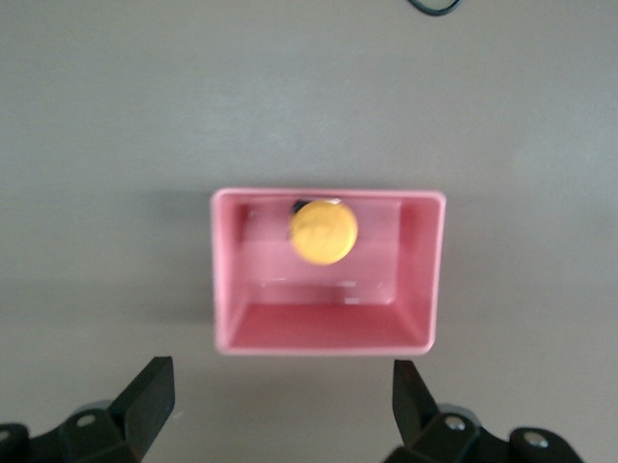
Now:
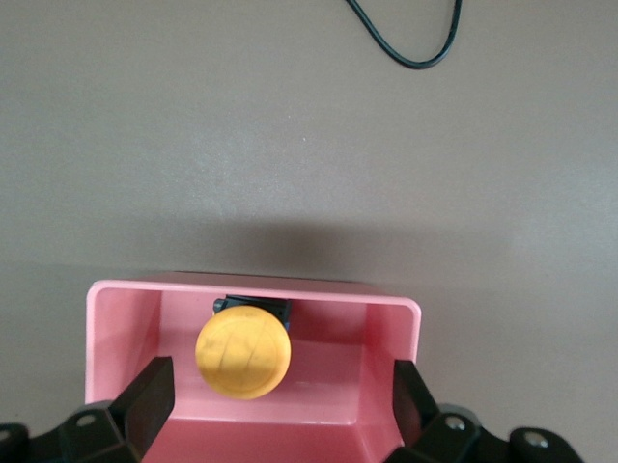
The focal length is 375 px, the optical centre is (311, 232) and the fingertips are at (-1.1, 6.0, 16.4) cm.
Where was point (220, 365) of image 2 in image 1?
[310, 238]
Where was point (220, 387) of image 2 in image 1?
[310, 254]
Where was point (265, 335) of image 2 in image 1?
[340, 216]
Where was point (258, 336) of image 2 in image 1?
[335, 217]
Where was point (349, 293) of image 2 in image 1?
[388, 189]
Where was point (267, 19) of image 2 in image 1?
out of view
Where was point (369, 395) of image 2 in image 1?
[404, 278]
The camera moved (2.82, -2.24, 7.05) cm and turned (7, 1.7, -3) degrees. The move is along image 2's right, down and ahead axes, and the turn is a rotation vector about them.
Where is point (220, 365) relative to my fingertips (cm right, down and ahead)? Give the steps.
Match in image 1: (310, 238)
Lens distortion: small
With the camera's turn undone = (310, 238) rotated by (-7, -1.7, 3) degrees = (297, 284)
Disparity in y = 284 - 365 = -81 px
Pixels from centre = 284 - 232 = 52 px
Depth = (focal length * move down - pixels from centre * move ahead) / disparity = (375 * (-2.24) - 52 * 7.05) / (-81) = (-840 - 366.6) / (-81) = -1206.6 / (-81) = 14.9 cm
Right of the camera = (x - centre x) * depth / focal length = (220 - 311) * 14.9 / 375 = -3.6 cm
Down from the camera = (y - centre y) * depth / focal length = (365 - 232) * 14.9 / 375 = 5.3 cm
Offset = (right, down, depth) - fingertips = (-3.6, 5.3, 14.9) - (-1.1, 6.0, 16.4) = (-2.5, -0.7, -1.5) cm
Between the fingers? maybe
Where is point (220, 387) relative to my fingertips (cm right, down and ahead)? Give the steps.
Match in image 1: (310, 254)
Lens distortion: small
With the camera's turn undone = (310, 254) rotated by (-7, -1.7, 3) degrees = (296, 300)
Disparity in y = 300 - 387 = -87 px
Pixels from centre = 300 - 232 = 68 px
Depth = (focal length * move down - pixels from centre * move ahead) / disparity = (375 * (-2.24) - 68 * 7.05) / (-87) = (-840 - 479.4) / (-87) = -1319.4 / (-87) = 15.2 cm
Right of the camera = (x - centre x) * depth / focal length = (220 - 311) * 15.2 / 375 = -3.7 cm
Down from the camera = (y - centre y) * depth / focal length = (387 - 232) * 15.2 / 375 = 6.3 cm
Offset = (right, down, depth) - fingertips = (-3.7, 6.3, 15.2) - (-1.1, 6.0, 16.4) = (-2.6, 0.3, -1.2) cm
Between the fingers? maybe
